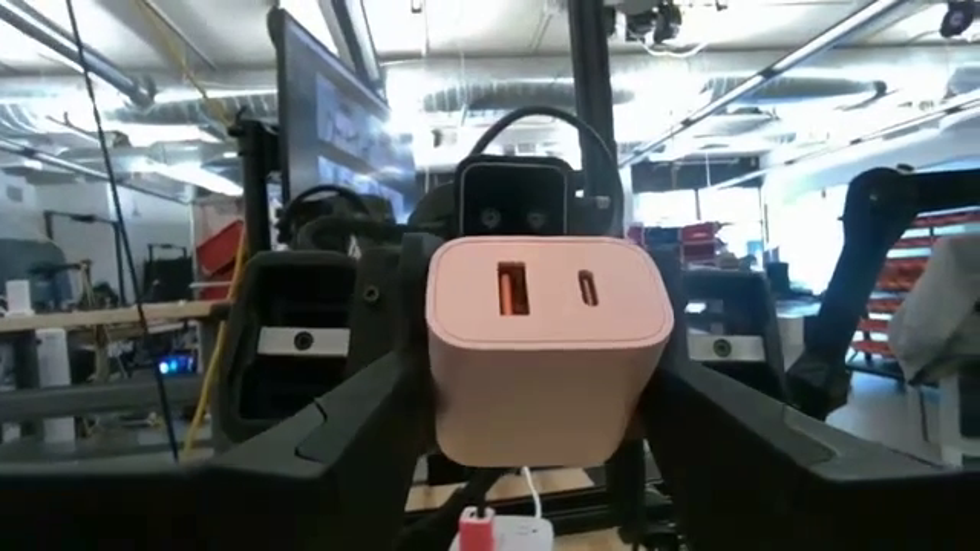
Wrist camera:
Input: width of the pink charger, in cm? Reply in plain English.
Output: It's about 4.0 centimetres across.
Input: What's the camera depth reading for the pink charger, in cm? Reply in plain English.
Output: Roughly 8.7 centimetres.
